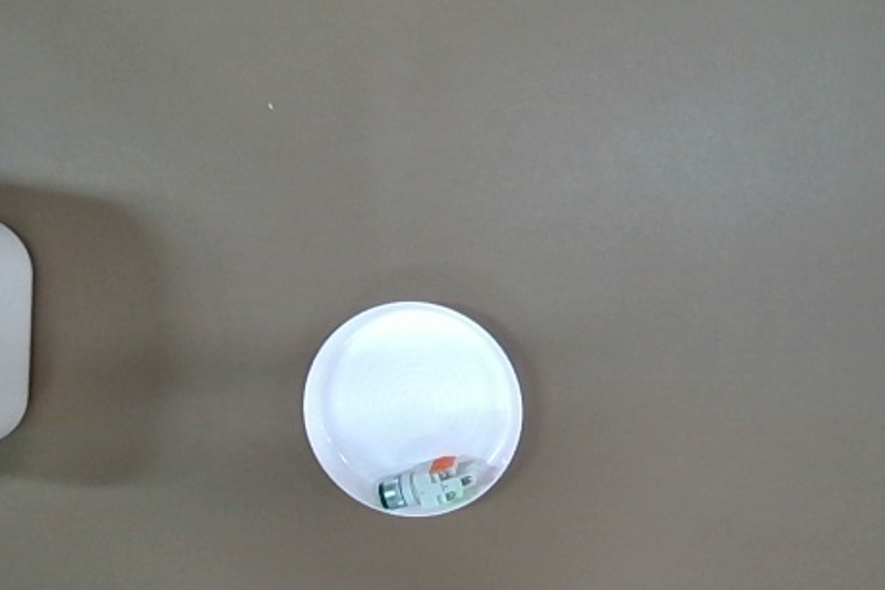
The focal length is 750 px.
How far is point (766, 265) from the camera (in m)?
0.615
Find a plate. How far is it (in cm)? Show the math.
Position in the image: (412, 385)
Edge pixels: (304, 409), (520, 409)
Span in the image = 520 − 304 = 216 px
Real span ≈ 18.1 cm
Distance from the camera = focal length × real span ÷ span in the image = 750 × 18.1 ÷ 216 = 62.8 cm
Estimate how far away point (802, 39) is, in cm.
58.8
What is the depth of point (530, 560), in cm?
66.1
